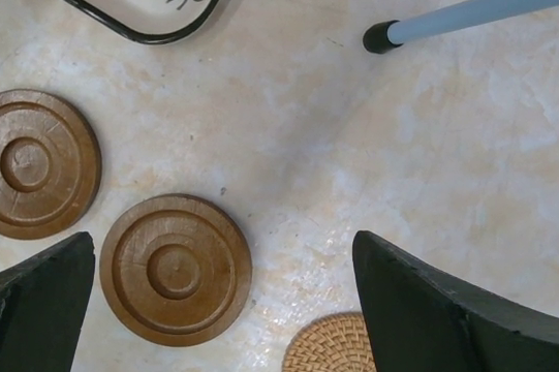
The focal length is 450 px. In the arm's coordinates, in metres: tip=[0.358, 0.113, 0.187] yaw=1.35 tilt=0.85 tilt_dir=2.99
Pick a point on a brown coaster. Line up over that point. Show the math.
Brown coaster: at (175, 255)
Spot straight below the gripper: (245, 201)
Gap right in the picture: about -0.049 m
Gap up in the picture: about -0.040 m
Picture right, in the arm's axes = (cos(yaw), sin(yaw)) = (cos(1.35), sin(1.35)) = (0.219, 0.976)
Picture up, in the arm's axes = (-sin(yaw), cos(yaw)) = (-0.976, 0.219)
Move = gap right * picture right + gap up * picture up = -0.049 * (0.219, 0.976) + (-0.040) * (-0.976, 0.219) = (0.028, -0.057) m
New position = tip + move = (0.358, 0.113) + (0.028, -0.057) = (0.386, 0.056) m
Distance to move = sqrt(0.028^2 + (-0.057)^2) = 0.064 m
Lined up to begin with (within 0.02 m)? 0.064 >= 0.02, so no
